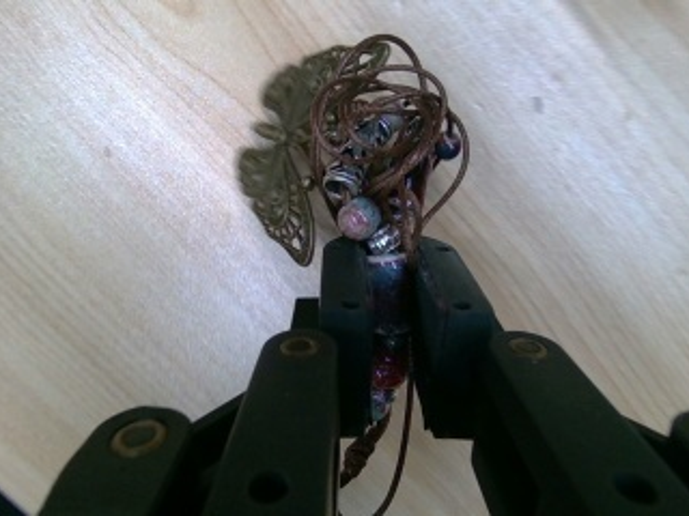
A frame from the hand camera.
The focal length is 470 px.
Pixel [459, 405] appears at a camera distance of 8 cm.
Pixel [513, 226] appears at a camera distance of 12 cm.
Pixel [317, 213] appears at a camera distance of 12 cm.
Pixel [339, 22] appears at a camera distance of 11 cm.
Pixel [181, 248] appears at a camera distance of 12 cm.
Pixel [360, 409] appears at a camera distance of 8 cm.
